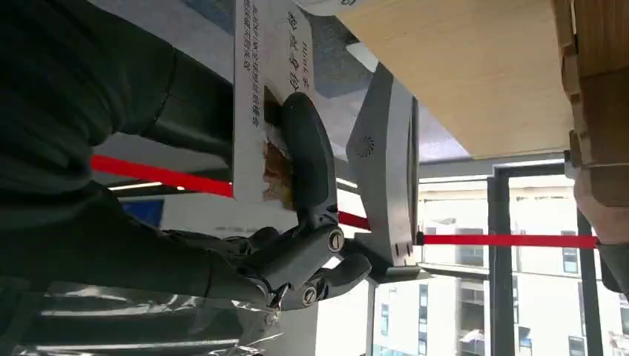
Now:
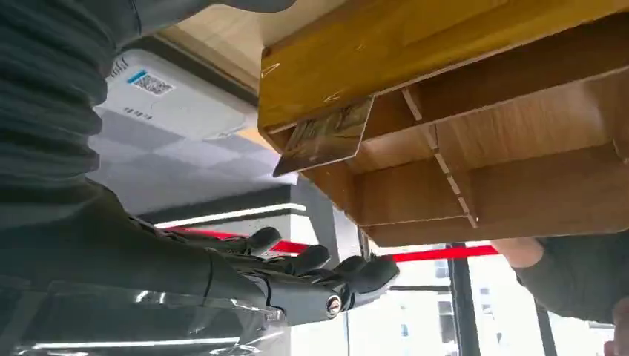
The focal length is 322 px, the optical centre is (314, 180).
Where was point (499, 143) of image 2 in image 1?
out of view
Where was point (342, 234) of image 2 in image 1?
[392, 208]
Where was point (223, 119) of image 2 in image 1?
out of view
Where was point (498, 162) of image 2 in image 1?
out of view
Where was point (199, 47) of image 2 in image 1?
out of view
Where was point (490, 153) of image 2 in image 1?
out of view
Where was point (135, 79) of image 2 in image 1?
out of view
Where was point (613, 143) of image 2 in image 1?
out of view
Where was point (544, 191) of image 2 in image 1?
out of view
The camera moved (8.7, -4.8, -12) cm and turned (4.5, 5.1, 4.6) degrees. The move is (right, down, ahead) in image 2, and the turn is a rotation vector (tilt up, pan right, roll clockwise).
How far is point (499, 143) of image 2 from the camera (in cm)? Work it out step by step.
Same point in image 1: out of view, so can't triangulate
Depth by eye: about 24.5 cm
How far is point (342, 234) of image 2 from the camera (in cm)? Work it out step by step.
Same point in image 1: (392, 208)
Lens distortion: small
With the camera's turn undone = (392, 208) rotated by (-4.5, -5.1, -4.6) degrees = (366, 228)
Disparity in x = 366 - 342 = 24 px
Pixels from centre = 366 - 314 = 52 px
Depth = (focal length * move right - pixels from centre * move ahead) / disparity = (322 * 8.7 - 52 * (-12)) / 24 = (2801.4 - (-624)) / 24 = 3425.4 / 24 = 142.7 cm
